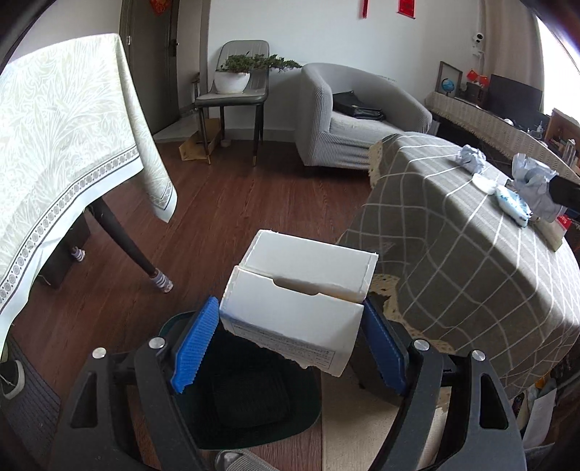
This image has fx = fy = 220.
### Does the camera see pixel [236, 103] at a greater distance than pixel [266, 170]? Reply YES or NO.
NO

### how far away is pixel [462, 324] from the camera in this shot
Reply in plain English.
Its depth is about 16.4 centimeters.

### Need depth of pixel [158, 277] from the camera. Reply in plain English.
59.3 centimeters.

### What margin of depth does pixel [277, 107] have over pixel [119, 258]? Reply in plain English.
It's 71.0 centimeters farther away.

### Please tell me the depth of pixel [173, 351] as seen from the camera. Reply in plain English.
The camera is 6.8 centimeters from pixel [173, 351].

